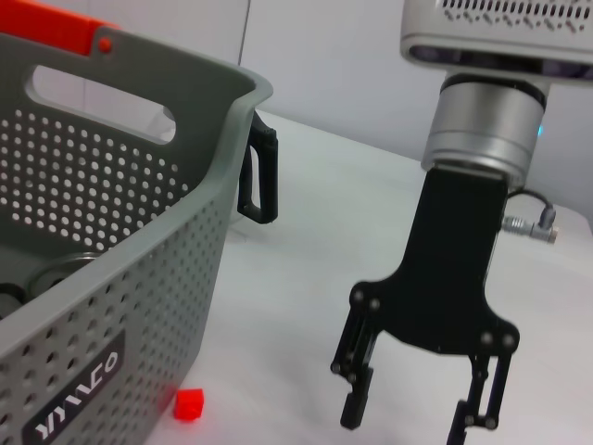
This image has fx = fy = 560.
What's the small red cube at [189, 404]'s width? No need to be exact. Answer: 18 mm
